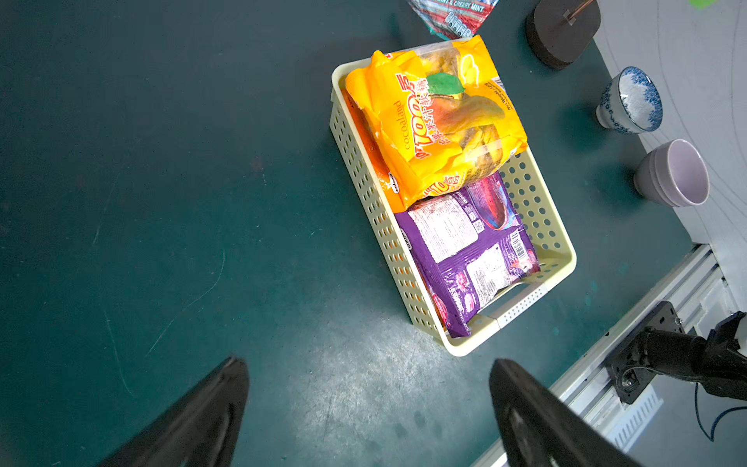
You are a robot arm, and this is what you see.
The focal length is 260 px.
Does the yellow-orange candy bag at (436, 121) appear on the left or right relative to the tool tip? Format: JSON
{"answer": "right"}
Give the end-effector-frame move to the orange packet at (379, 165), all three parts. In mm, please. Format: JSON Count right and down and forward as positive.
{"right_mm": 10, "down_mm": -18, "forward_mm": 206}
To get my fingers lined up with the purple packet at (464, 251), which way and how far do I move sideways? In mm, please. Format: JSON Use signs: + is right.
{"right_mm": 100}
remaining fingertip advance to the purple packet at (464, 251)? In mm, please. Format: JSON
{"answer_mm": 172}
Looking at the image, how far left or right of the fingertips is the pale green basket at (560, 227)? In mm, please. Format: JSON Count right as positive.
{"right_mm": 233}
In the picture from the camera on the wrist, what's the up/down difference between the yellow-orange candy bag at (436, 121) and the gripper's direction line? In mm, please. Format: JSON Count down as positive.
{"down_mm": -60}
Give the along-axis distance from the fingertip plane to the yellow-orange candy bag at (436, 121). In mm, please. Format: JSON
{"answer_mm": 196}
